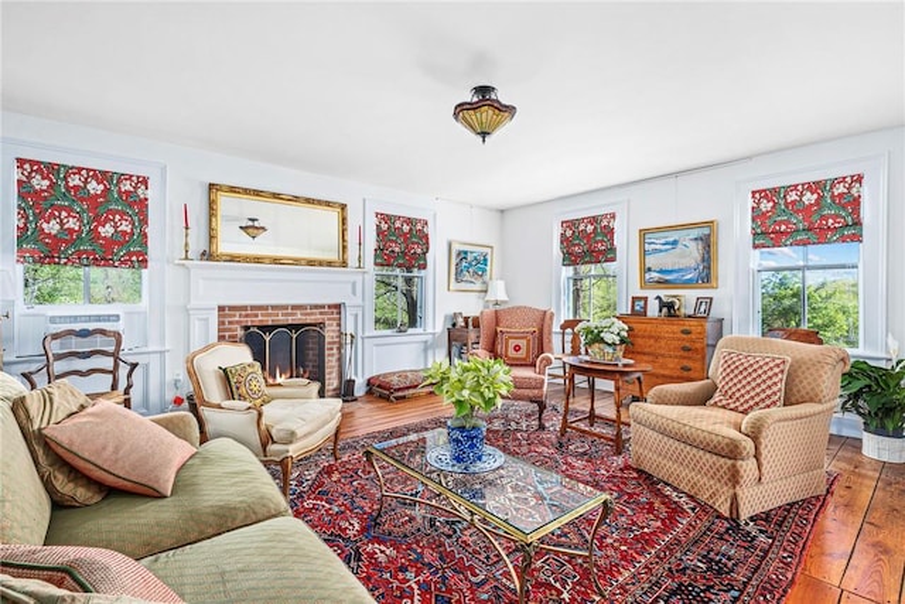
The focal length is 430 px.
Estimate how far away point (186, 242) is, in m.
3.997
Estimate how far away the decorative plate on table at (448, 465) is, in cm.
206.8
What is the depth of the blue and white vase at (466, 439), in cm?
209.4
